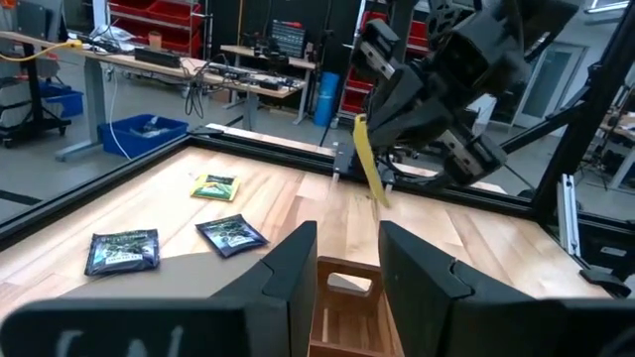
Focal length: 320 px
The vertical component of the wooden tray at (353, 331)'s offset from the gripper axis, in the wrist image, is 177 mm down.
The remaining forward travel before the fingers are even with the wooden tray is 135 mm.
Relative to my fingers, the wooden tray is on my right.
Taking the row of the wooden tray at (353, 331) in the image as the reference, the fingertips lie above it.
